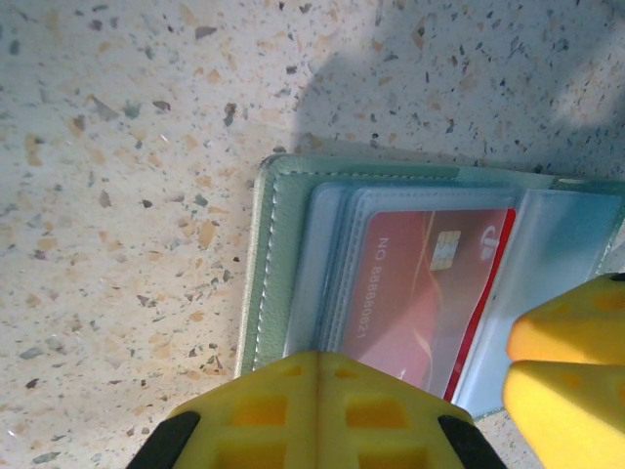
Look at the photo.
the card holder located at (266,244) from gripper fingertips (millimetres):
37
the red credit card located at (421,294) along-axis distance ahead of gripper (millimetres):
14
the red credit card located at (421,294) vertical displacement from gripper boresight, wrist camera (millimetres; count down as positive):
-14
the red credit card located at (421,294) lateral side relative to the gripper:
right
